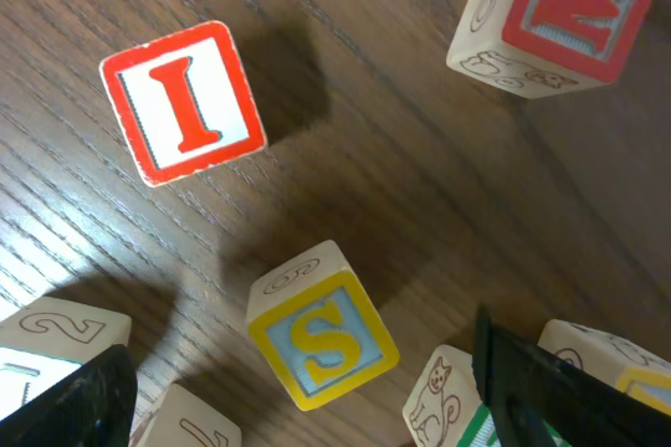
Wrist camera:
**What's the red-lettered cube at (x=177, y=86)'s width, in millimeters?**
30 mm

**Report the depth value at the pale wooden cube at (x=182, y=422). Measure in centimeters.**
12.0 cm

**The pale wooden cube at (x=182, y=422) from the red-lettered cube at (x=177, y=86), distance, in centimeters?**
9.5 cm

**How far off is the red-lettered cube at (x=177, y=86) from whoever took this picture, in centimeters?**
8.8 cm

